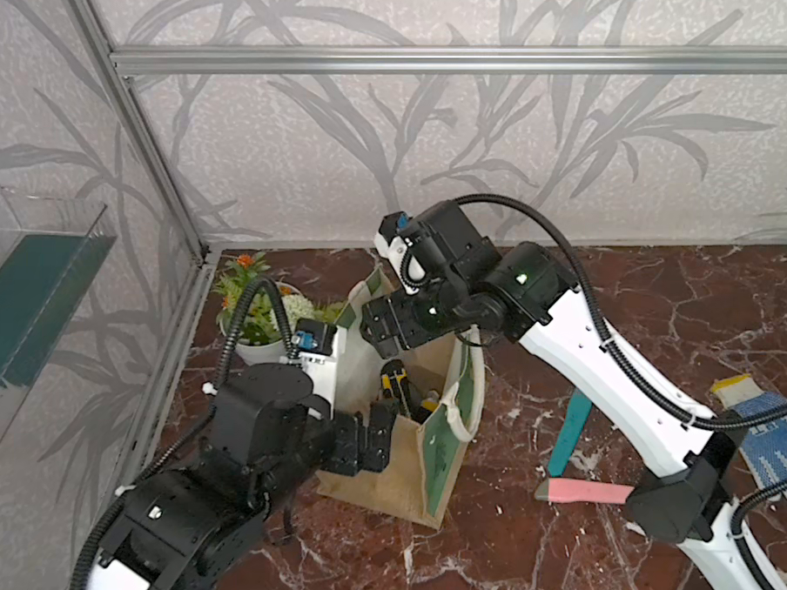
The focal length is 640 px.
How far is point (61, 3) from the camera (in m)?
0.873
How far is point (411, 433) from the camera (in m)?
0.713
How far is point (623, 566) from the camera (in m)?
0.853
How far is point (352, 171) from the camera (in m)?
1.146
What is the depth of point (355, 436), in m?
0.593
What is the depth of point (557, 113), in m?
1.066
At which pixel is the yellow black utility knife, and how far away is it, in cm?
(394, 376), 99.0 cm
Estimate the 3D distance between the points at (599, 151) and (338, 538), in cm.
75.3
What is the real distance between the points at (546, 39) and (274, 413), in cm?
72.2
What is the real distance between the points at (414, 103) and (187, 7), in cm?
35.3
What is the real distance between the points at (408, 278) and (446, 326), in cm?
7.0
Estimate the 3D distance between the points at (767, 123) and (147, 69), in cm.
99.1
